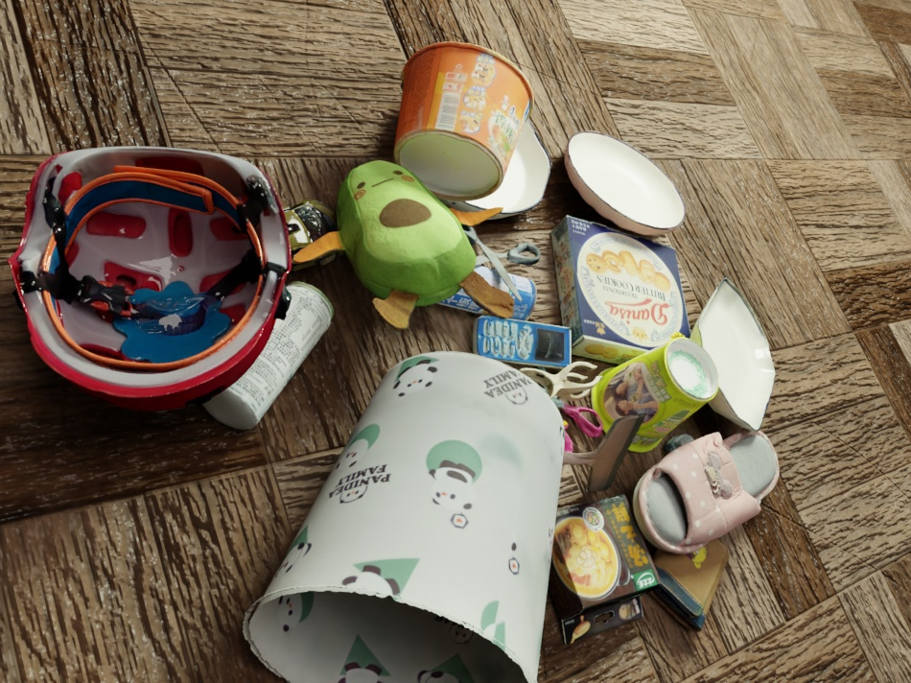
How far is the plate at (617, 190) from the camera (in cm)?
120.5
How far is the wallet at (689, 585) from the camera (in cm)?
99.5
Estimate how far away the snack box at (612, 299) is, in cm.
112.5
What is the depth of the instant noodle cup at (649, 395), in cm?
102.7
